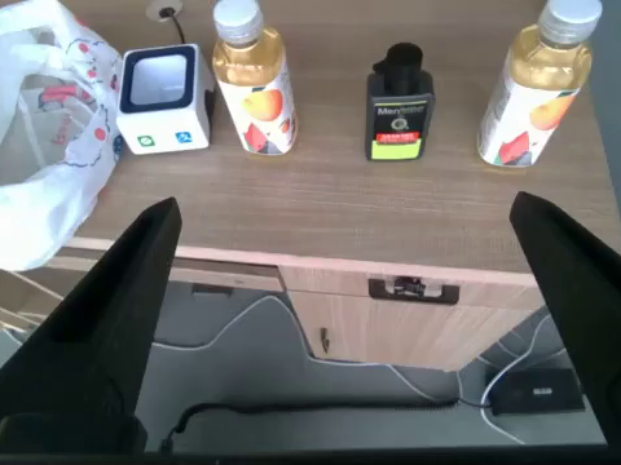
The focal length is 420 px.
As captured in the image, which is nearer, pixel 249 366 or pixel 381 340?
pixel 381 340

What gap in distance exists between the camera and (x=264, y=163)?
501 mm

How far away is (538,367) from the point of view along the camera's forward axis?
1.054 m

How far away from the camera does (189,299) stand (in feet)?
3.828

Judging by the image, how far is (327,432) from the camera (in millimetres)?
991

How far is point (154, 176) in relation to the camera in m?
0.508

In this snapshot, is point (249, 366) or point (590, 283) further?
point (249, 366)

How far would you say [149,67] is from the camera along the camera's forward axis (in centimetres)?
50.4

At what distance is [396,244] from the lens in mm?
436

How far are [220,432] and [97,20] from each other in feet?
2.930

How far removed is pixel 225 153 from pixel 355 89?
7.33 inches

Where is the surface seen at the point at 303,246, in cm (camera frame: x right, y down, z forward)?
(-0.8, 1.4, 44.4)

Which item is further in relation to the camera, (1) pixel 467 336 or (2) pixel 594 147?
(1) pixel 467 336

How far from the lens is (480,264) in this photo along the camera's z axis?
419mm

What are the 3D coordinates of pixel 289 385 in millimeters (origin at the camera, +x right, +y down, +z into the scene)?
(-54, 380, 1042)

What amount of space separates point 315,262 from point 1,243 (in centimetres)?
32.8

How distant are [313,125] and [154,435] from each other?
0.890 m
